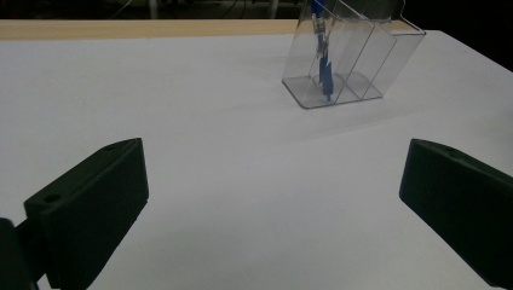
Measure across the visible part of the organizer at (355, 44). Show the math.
Real span ≈ 13.6 cm
Edges: (289, 54), (411, 54)
Span in pixels = 411 - 289 = 122 px
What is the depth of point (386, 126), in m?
0.301
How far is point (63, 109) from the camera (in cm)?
23.4
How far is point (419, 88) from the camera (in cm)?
37.3
